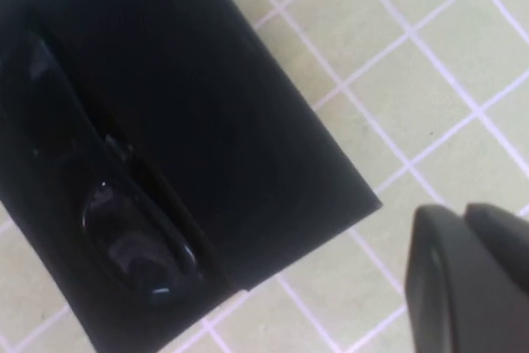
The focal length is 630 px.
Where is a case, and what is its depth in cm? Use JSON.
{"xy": [203, 107], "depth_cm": 24.5}
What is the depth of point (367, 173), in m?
0.303
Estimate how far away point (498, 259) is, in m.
0.090
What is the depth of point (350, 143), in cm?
30.4
